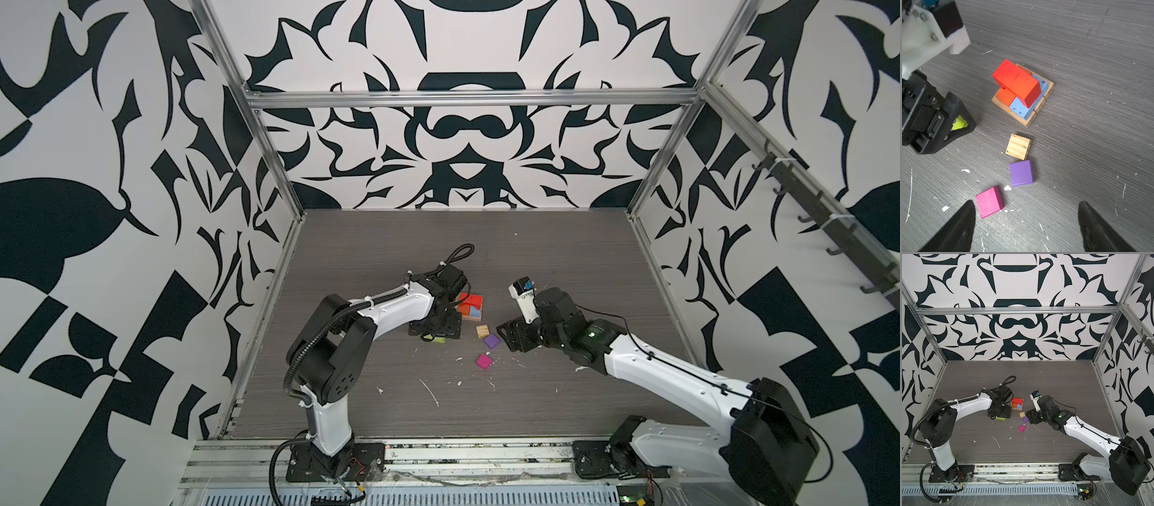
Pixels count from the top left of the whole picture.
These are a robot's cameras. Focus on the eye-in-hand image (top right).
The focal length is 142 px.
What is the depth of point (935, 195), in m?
0.229
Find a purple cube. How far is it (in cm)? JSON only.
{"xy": [1021, 172], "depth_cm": 19.5}
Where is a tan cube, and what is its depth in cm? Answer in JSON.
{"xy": [1018, 146], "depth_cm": 20.6}
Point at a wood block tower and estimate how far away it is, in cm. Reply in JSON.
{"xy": [1021, 91], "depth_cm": 17.5}
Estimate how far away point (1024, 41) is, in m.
0.269
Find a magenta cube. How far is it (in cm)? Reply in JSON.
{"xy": [989, 202], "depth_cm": 19.4}
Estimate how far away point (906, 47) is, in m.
0.137
